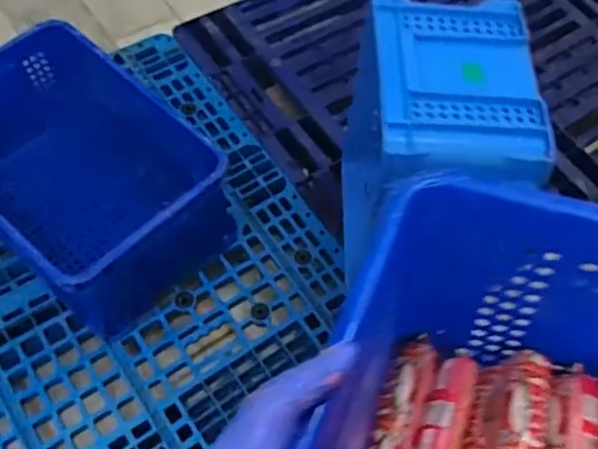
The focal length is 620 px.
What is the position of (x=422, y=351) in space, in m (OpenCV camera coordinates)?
(0.120, 0.123, 0.584)

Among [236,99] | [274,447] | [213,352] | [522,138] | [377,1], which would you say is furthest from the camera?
[236,99]

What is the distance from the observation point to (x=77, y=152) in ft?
4.419

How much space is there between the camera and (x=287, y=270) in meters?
1.299

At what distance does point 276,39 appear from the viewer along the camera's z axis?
1.633 metres

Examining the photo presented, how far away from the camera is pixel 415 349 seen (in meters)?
0.588

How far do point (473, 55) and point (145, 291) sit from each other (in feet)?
2.437

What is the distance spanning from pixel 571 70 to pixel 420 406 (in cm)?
133.7

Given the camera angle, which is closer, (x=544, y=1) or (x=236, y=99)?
(x=236, y=99)

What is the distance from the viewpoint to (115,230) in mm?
1331

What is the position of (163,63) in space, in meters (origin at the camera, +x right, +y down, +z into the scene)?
(-0.320, -0.385, 1.552)

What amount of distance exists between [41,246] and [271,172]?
49.5cm

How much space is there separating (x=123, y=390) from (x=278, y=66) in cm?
83.7

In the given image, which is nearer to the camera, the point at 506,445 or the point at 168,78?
the point at 506,445

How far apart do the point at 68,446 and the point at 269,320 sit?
0.414 m

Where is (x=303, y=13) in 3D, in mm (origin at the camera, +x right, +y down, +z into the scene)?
(17, -558, 1672)

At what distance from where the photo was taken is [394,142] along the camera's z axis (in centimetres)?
86.2

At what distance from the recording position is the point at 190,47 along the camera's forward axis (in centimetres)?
158.7

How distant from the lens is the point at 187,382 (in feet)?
3.900

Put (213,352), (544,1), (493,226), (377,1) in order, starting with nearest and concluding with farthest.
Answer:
(493,226) < (377,1) < (213,352) < (544,1)

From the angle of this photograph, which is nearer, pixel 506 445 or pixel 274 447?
pixel 274 447

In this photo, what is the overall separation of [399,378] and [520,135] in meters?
0.465

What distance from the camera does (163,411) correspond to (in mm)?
1149
